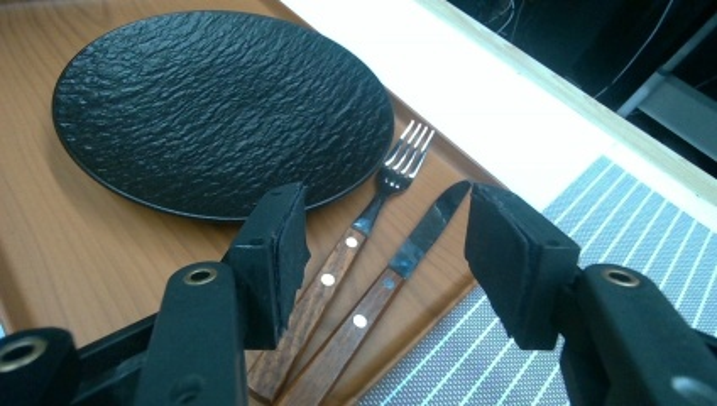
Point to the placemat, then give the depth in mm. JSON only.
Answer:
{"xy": [592, 246], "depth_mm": 259}

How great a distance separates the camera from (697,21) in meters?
1.19

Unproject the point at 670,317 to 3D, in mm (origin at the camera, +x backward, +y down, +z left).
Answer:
(-58, 18, -50)

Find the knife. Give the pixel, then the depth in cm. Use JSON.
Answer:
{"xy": [406, 254], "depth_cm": 21.2}

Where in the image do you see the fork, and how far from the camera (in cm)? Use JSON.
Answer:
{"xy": [372, 210], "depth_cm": 22.8}

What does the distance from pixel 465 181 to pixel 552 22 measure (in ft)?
5.38

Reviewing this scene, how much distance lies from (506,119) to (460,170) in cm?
10.4

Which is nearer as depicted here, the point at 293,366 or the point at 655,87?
the point at 293,366

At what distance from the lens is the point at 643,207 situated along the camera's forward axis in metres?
0.30

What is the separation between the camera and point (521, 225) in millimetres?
80

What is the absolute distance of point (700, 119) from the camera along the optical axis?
126.5cm

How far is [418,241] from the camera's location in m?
0.22

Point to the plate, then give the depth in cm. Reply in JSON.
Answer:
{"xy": [220, 102], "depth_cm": 25.3}

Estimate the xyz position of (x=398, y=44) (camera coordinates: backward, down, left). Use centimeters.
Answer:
(-38.0, -16.4, -4.2)

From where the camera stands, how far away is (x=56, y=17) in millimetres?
284

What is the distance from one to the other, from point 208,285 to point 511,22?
6.482 ft

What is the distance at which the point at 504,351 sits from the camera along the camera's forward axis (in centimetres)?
19.7

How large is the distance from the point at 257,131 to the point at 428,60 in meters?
0.21

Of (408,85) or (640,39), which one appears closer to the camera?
(408,85)

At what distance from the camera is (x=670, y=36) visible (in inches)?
48.96

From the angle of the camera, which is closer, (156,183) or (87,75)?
(156,183)
